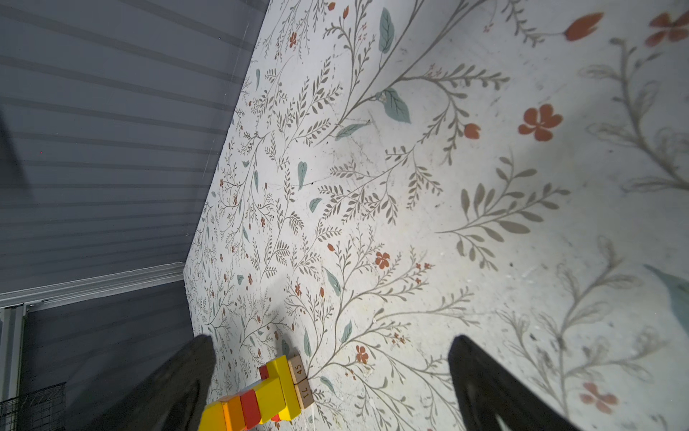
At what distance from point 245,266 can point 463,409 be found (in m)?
0.379

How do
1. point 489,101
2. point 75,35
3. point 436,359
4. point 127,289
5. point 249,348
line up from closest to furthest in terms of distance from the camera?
point 489,101
point 436,359
point 75,35
point 249,348
point 127,289

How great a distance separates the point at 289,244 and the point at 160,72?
0.308m

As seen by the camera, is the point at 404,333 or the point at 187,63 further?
the point at 187,63

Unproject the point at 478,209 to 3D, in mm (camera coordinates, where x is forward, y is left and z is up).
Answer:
(145, -88, 1)

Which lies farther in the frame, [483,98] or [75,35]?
[75,35]

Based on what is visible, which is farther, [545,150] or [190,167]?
[190,167]

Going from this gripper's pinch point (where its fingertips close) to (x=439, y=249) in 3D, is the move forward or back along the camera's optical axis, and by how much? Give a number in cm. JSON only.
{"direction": "forward", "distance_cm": 7.0}

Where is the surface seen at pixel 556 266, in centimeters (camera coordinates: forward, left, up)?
(12.0, -11.2, -2.6)

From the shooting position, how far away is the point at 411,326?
18.3 cm

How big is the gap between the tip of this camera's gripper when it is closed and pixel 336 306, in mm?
157

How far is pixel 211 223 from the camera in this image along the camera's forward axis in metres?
0.545

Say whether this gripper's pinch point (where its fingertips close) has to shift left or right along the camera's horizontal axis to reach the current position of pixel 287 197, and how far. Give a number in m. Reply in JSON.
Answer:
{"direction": "left", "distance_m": 0.055}

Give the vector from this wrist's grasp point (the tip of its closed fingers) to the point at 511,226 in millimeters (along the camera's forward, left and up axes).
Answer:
(39, -100, 42)

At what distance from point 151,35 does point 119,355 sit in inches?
31.39

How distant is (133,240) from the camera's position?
2.135ft

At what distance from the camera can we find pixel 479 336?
148 millimetres

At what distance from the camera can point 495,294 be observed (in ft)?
0.461

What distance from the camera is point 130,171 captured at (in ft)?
1.545

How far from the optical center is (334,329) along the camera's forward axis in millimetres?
250

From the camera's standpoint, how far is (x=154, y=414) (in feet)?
0.208

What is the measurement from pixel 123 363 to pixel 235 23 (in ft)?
2.839

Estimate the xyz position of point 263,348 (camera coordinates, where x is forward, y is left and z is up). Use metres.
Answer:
(0.377, 0.107, -0.202)

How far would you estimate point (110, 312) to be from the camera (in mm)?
723

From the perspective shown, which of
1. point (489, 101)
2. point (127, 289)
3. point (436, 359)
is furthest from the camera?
point (127, 289)

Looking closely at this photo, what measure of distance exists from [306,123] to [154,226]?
1.949 feet

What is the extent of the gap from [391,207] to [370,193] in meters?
0.023
